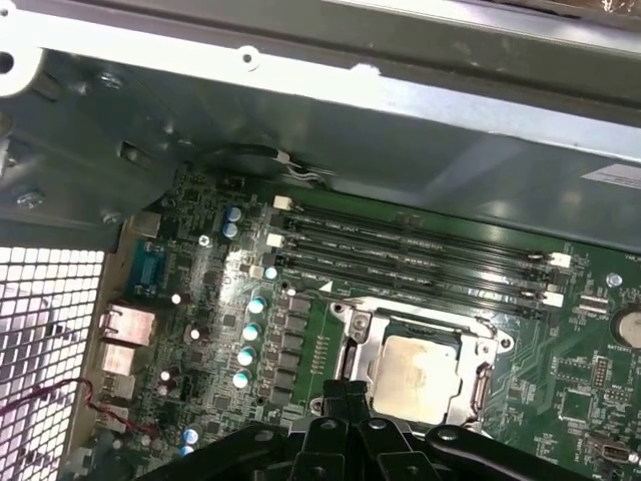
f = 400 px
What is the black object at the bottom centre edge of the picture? It is the gripper of the robot or hand-held device carrying the camera.
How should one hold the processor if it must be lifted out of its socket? By its edges, without touching the contacts.
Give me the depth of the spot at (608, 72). It's roughly 2.9 inches from the lens.
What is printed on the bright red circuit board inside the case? The circuit board is green, not red.
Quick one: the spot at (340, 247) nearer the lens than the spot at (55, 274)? no
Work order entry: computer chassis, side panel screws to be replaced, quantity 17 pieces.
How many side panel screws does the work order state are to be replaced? The work order states that 17 side panel screws are to be replaced.
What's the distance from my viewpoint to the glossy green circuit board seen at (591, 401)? About 8.5 inches.
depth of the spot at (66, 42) The camera is 3.1 inches from the spot at (66, 42).
